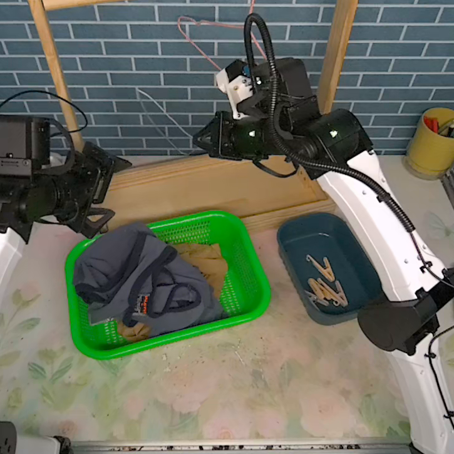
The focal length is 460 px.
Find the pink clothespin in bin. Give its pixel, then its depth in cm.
(342, 298), 95.8 cm
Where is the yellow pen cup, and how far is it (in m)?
(439, 137), 1.113 m
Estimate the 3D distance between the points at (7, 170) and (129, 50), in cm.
56.2
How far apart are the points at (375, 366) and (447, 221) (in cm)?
43.2
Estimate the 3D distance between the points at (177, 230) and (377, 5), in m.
0.621
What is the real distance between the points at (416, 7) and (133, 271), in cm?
77.9
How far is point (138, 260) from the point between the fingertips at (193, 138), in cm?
26.3
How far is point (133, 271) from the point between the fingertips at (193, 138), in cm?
27.0
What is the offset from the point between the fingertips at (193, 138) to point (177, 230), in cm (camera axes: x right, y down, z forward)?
-4.3, 16.6, 23.6
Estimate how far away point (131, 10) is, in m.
0.956
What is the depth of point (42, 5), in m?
0.653
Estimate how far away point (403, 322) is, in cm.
53.7
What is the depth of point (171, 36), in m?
0.973
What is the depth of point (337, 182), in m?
0.541
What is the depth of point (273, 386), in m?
0.863
